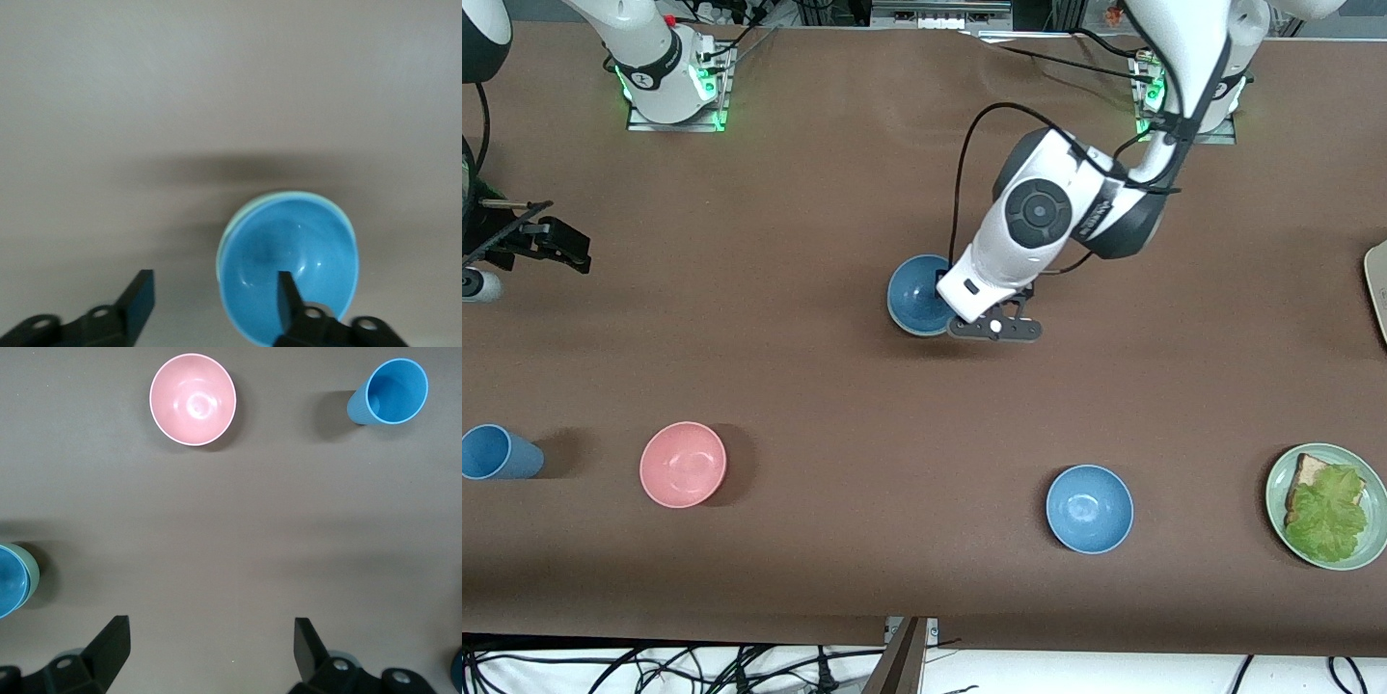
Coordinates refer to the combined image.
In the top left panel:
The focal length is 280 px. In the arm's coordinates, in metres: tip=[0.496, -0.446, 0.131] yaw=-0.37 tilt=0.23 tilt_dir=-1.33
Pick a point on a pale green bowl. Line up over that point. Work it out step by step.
Pale green bowl: pixel (222, 242)
Going straight down, the gripper lands at: (205, 200)
Gap right in the image ≈ 0.012 m
Gap up in the image ≈ -0.023 m
Image right, in the arm's axes = (cos(yaw), sin(yaw)) = (cos(-0.37), sin(-0.37)) = (0.932, -0.362)
Image up, in the arm's axes = (-sin(yaw), cos(yaw)) = (0.362, 0.932)
Move = gap right × image right + gap up × image up = 0.012 × (0.932, -0.362) + (-0.023) × (0.362, 0.932) = (0.003, -0.026) m
Target = tip + move = (0.496, -0.446) + (0.003, -0.026) = (0.499, -0.472) m
Length of the move = √(0.003² + (-0.026)²) = 0.026 m
Lined up already (within 0.02 m)? 0.026 ≥ 0.02, so no
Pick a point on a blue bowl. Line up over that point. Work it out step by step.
Blue bowl: pixel (289, 253)
Going straight down, the gripper lands at: (205, 200)
Gap right in the image ≈ 0.082 m
Gap up in the image ≈ -0.054 m
Image right, in the arm's axes = (cos(yaw), sin(yaw)) = (cos(-0.37), sin(-0.37)) = (0.932, -0.362)
Image up, in the arm's axes = (-sin(yaw), cos(yaw)) = (0.362, 0.932)
Move = gap right × image right + gap up × image up = 0.082 × (0.932, -0.362) + (-0.054) × (0.362, 0.932) = (0.057, -0.080) m
Target = tip + move = (0.496, -0.446) + (0.057, -0.080) = (0.553, -0.526) m
Length of the move = √(0.057² + (-0.080)²) = 0.098 m
Lined up already (within 0.02 m)? 0.098 ≥ 0.02, so no
